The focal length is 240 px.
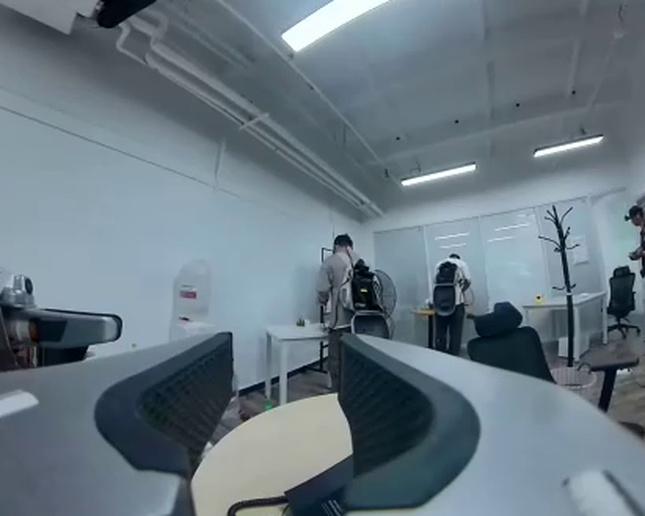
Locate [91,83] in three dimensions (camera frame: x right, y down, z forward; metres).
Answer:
(-1.916, -1.413, 1.092)

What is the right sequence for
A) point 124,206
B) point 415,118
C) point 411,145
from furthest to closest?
point 411,145
point 415,118
point 124,206

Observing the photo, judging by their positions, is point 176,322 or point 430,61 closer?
point 176,322

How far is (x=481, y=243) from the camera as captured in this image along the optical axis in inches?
168.23

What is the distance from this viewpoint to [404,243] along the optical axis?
16.593ft

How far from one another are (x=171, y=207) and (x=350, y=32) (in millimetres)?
2683

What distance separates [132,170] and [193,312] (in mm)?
1316

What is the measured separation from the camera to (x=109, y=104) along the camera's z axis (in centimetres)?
125.9

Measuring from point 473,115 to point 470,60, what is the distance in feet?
4.066

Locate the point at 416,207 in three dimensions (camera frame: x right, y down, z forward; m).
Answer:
(2.061, -1.044, 4.986)

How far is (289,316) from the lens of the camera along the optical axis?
3110mm

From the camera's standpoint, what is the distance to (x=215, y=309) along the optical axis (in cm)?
218.4

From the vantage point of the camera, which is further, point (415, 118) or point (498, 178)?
point (498, 178)

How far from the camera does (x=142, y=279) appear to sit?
5.246 feet

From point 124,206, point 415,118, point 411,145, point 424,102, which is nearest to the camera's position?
point 124,206

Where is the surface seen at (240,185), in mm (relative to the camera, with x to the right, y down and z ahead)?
(-936, -824, 2535)

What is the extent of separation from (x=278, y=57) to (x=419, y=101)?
7.307 ft

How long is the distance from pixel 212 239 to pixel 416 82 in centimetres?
335.0

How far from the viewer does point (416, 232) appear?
495.3 cm

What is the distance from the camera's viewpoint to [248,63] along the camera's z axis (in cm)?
183.3

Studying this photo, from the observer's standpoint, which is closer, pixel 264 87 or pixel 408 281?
pixel 264 87

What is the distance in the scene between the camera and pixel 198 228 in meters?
2.065

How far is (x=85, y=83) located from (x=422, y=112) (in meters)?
4.393
